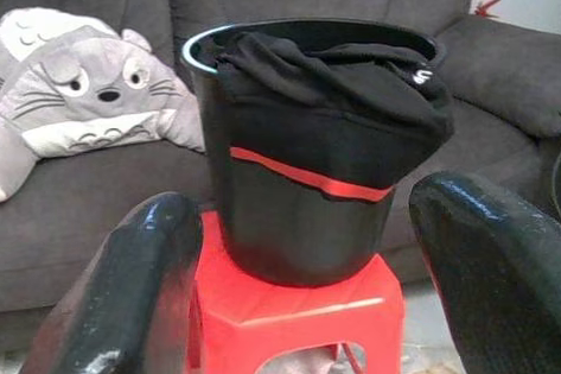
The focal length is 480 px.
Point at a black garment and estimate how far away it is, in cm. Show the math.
Position in the image: (355, 113)
Edges: (230, 102), (450, 123)
Span in pixels = sqrt((450 - 230)^2 + (123 - 102)^2) = 221 px
Physical span: about 20.6 cm
Distance from the camera = focal length * physical span / span in pixels = 480 * 20.6 / 221 = 44.7 cm
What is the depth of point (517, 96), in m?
1.026
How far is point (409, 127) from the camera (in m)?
0.428
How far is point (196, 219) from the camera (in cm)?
9.8
